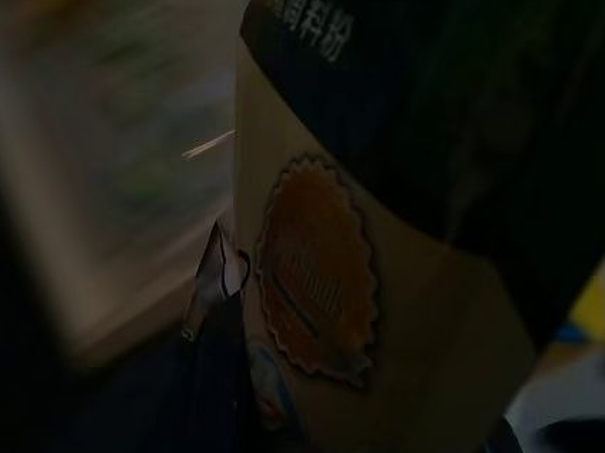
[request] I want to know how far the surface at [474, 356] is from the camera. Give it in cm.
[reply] The camera is 6.1 cm from the surface at [474, 356].
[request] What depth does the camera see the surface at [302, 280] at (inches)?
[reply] 2.6 in.
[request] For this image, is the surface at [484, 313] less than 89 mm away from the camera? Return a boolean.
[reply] True
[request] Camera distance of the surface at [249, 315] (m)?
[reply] It's roughly 0.072 m from the lens.
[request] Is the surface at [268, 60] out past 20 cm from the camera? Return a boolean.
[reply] False
